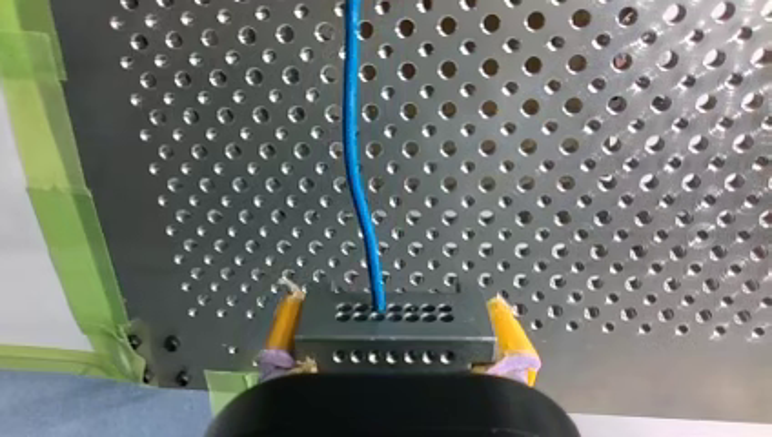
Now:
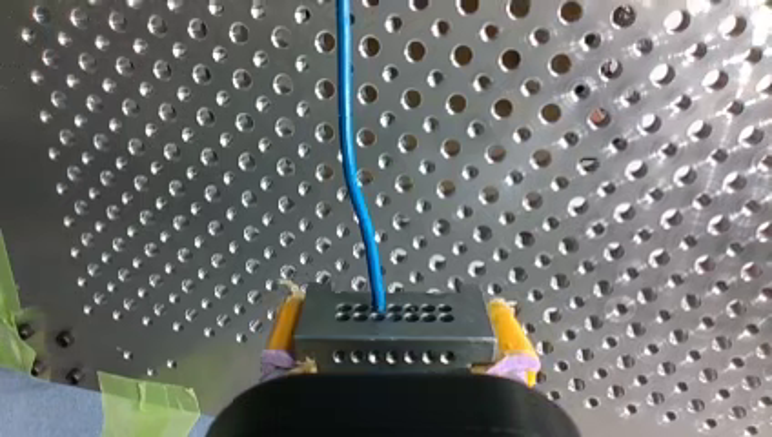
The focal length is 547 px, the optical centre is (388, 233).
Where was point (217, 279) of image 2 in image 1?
[314, 265]
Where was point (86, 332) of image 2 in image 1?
[191, 334]
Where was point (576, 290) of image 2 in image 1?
[657, 226]
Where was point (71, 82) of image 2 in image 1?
[168, 100]
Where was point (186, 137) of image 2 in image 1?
[278, 135]
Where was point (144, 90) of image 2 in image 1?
[237, 97]
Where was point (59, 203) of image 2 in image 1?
[161, 214]
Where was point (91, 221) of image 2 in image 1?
[193, 227]
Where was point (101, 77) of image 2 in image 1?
[196, 91]
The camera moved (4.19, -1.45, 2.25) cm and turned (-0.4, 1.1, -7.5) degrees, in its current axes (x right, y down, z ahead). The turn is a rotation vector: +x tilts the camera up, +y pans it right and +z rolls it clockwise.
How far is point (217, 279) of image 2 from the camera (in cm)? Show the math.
Match in image 1: (314, 265)
Lens distortion: small
Without the rotation = (314, 265) rotated by (0.4, -1.1, 7.5) degrees = (300, 251)
Shift in x = 300 - 217 = 83 px
Pixels from centre = 300 - 388 = -88 px
Depth = (focal length * move right - pixels from centre * move ahead) / shift = (547 * 4.19 - (-88) * 2.25) / 83 = (2291.93 - (-198)) / 83 = 2489.93 / 83 = 30.0 cm
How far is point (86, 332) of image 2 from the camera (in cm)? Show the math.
Match in image 1: (191, 334)
Lens distortion: small
Without the rotation = (191, 334) rotated by (0.4, -1.1, 7.5) degrees = (168, 303)
Shift in x = 168 - 86 = 82 px
Pixels from centre = 168 - 388 = -220 px
Depth = (focal length * move right - pixels from centre * move ahead) / shift = (547 * 4.19 - (-220) * 2.25) / 82 = (2291.93 - (-495)) / 82 = 2786.93 / 82 = 34.0 cm
